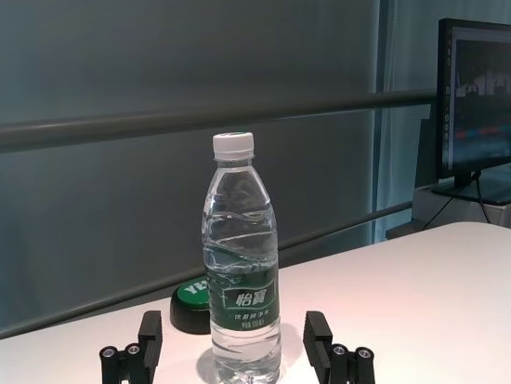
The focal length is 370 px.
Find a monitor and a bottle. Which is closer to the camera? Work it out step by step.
Monitor: pixel (478, 92), depth ≈ 90.0 cm
Bottle: pixel (241, 278), depth ≈ 28.9 cm
Depths: 28.9 < 90.0
Closer: bottle
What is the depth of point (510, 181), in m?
1.13
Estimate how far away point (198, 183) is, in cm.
105.2
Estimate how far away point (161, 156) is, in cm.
97.6
